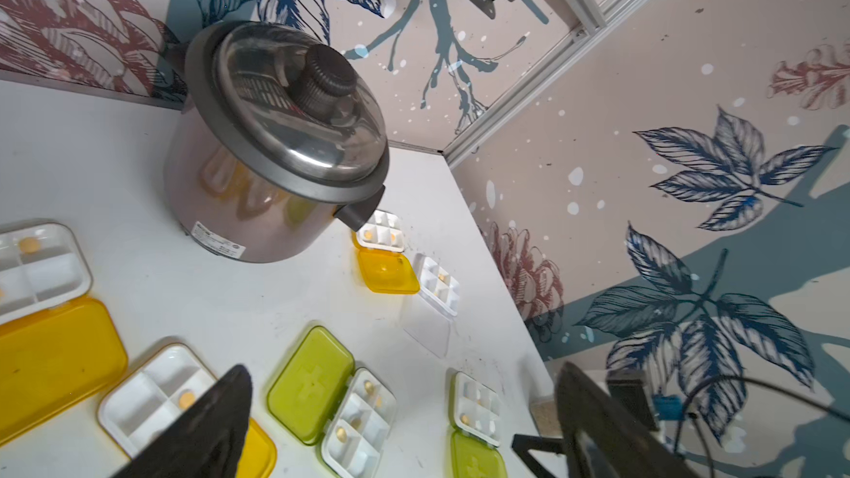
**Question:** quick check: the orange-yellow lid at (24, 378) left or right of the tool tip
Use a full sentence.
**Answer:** To reach the orange-yellow lid at (24, 378), the hand has to go left.

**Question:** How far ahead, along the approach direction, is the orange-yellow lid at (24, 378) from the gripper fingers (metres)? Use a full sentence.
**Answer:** The along-axis distance from the fingertips to the orange-yellow lid at (24, 378) works out to 0.090 metres.

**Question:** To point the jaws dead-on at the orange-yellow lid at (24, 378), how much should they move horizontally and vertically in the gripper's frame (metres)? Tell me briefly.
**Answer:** You'd move 0.271 metres to the left and 0.129 metres down.

